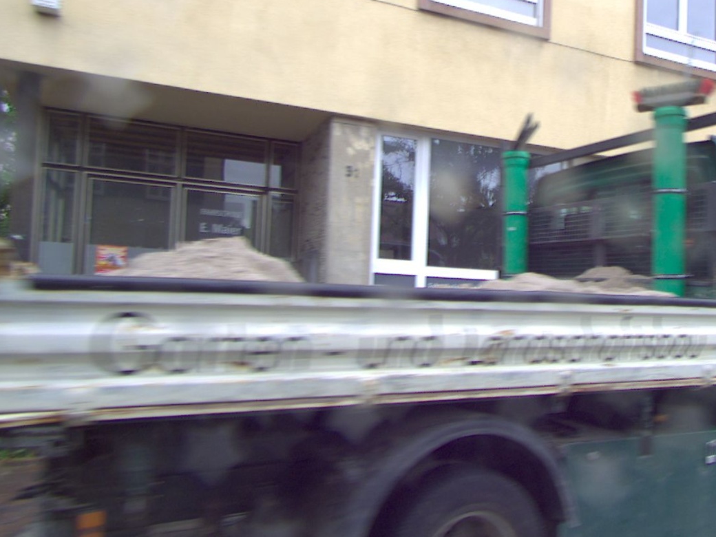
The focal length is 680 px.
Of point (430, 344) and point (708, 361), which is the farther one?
point (708, 361)

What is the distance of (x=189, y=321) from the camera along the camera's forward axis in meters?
2.17

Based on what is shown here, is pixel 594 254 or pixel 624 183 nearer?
pixel 624 183

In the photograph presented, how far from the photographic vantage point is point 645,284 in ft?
11.0

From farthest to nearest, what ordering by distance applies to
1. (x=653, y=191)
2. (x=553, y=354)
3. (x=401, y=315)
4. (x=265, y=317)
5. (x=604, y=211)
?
(x=604, y=211)
(x=653, y=191)
(x=553, y=354)
(x=401, y=315)
(x=265, y=317)

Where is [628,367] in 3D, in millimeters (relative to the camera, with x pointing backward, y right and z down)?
(-2828, 1188, 418)

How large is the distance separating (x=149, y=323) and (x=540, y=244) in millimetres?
3290

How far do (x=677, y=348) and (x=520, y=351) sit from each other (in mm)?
906

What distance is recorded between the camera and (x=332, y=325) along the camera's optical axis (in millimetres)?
2313

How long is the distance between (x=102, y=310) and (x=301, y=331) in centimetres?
58

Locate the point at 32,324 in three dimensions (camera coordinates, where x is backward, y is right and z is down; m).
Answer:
(-2.01, -0.87, 0.15)

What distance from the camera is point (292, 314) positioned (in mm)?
2300

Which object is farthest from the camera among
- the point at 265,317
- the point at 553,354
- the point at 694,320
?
the point at 694,320

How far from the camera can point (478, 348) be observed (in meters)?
2.53

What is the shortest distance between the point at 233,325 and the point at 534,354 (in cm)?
118

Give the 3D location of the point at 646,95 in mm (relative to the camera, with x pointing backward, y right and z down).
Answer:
(-3480, 1553, -904)

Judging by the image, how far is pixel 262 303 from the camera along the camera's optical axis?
89.0 inches

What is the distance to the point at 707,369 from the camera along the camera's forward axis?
3.00m

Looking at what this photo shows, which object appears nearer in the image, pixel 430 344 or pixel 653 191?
pixel 430 344

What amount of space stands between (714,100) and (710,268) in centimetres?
83

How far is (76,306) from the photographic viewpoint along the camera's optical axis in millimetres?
2057

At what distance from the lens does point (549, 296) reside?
2.65 metres

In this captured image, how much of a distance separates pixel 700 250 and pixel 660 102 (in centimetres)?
78
